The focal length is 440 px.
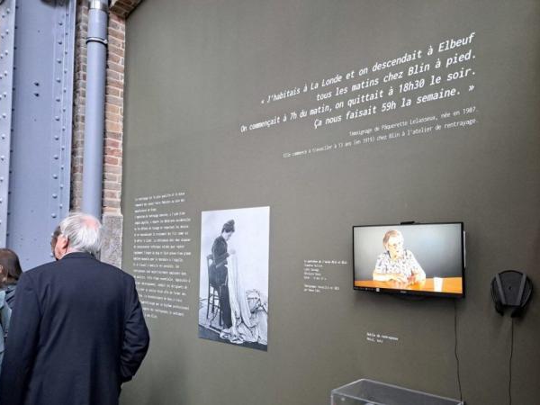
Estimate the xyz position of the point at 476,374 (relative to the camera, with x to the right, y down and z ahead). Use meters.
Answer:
(0.97, 0.81, 2.06)

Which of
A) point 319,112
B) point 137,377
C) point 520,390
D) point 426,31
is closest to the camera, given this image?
point 520,390

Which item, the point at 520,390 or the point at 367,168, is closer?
the point at 520,390

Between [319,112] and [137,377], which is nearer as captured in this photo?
[319,112]

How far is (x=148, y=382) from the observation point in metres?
3.90

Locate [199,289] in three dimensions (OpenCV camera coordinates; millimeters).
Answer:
(-567, 698, 3566)

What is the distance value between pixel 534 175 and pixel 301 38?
5.76 ft

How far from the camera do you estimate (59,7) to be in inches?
185

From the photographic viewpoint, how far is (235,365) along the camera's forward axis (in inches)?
127

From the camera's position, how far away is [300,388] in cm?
280

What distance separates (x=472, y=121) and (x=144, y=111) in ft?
10.3

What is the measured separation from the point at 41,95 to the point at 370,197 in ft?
12.0

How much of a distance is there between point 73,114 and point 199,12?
179 centimetres

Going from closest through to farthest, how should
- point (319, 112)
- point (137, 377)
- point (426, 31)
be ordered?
1. point (426, 31)
2. point (319, 112)
3. point (137, 377)

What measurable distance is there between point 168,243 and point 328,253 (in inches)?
67.5

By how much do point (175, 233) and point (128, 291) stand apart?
141 centimetres

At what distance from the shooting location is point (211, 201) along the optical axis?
11.7 feet

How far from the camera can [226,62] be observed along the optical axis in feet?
11.7

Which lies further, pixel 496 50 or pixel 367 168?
pixel 367 168

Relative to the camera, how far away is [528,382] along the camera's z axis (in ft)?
6.28

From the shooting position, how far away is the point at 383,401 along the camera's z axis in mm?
2319

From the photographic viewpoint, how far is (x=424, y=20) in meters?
2.39

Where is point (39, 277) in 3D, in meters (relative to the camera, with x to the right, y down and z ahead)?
(-1.15, 0.37, 2.23)
